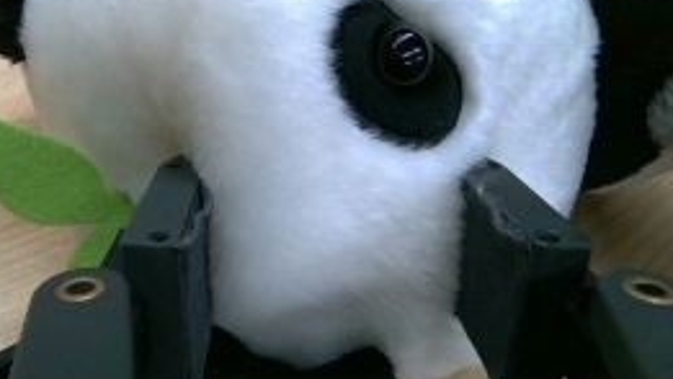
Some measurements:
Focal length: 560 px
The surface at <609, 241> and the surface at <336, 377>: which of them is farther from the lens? the surface at <609, 241>
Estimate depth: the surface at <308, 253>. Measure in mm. around 83 millimeters
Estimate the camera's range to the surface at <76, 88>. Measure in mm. around 101 millimeters
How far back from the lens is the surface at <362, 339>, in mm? around 91 millimeters
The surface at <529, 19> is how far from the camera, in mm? around 97 millimeters
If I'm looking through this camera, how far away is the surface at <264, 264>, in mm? around 84 millimeters
